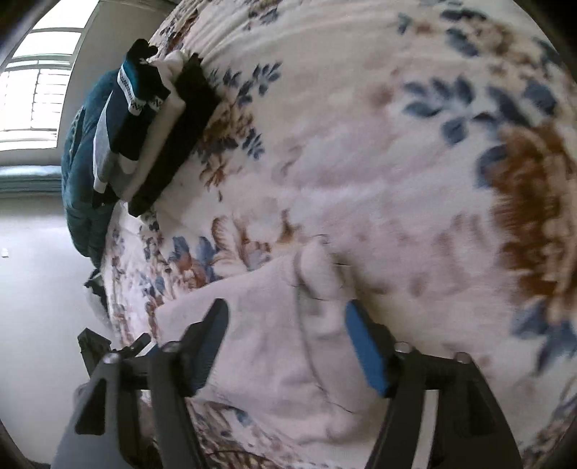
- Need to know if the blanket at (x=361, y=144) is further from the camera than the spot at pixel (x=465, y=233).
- Yes.
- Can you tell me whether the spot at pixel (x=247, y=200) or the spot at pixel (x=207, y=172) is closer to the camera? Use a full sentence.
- Between the spot at pixel (x=247, y=200) and the spot at pixel (x=207, y=172), the one that comes first in depth is the spot at pixel (x=247, y=200).
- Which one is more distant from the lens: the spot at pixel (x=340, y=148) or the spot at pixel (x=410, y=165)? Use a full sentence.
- Of the spot at pixel (x=340, y=148) and the spot at pixel (x=410, y=165), the more remote from the camera is the spot at pixel (x=340, y=148).
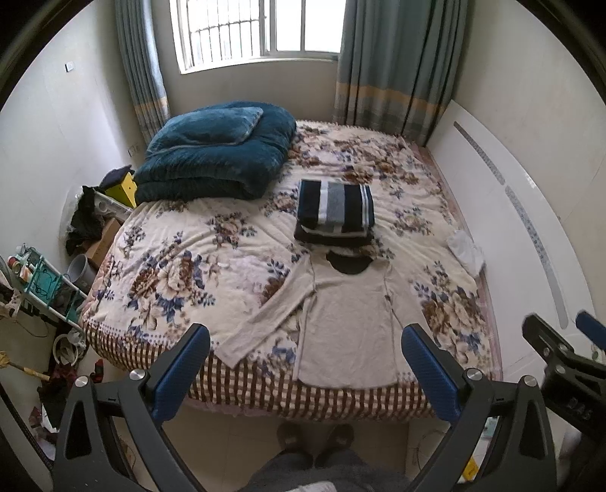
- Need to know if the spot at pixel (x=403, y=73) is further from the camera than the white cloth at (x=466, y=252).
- Yes.
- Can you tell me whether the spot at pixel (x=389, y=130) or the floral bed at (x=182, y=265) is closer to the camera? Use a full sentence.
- Between the spot at pixel (x=389, y=130) and the floral bed at (x=182, y=265), the one that comes first in depth is the floral bed at (x=182, y=265).
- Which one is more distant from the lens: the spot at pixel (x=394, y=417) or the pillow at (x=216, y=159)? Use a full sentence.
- Of the spot at pixel (x=394, y=417) and the pillow at (x=216, y=159), the more remote from the camera is the pillow at (x=216, y=159).
